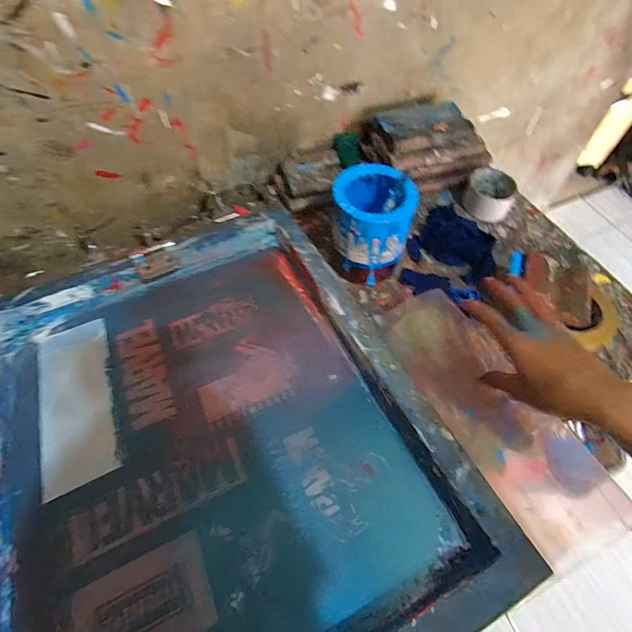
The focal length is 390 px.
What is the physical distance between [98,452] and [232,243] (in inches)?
12.91

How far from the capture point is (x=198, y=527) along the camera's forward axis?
1.268 feet

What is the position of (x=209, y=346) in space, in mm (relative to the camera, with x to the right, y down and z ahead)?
(-138, 39, 516)

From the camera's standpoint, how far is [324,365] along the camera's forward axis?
0.49m

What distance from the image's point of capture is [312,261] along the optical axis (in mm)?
553

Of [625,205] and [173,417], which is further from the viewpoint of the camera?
[625,205]

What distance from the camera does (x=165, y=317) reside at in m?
0.55

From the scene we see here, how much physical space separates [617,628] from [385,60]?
129.1cm

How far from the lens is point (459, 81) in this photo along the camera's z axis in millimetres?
723

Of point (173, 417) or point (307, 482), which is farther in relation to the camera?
point (173, 417)

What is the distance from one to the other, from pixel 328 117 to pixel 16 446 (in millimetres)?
641

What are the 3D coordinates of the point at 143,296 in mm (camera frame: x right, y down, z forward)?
(-246, -28, 567)

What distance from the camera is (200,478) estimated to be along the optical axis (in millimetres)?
415

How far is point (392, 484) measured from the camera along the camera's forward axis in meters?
0.40

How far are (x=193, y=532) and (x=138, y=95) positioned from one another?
53.7cm

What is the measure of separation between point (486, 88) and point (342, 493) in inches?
31.61

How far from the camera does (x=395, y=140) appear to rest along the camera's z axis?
640 millimetres

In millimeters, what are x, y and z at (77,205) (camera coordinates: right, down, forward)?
(-369, -172, 614)

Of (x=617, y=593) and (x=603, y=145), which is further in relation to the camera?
(x=603, y=145)

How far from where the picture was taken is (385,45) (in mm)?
610

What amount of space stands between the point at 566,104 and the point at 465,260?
0.63 meters

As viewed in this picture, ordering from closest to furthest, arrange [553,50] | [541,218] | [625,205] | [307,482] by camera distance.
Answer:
[307,482], [541,218], [553,50], [625,205]

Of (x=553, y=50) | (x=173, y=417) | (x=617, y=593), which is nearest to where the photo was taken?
(x=173, y=417)
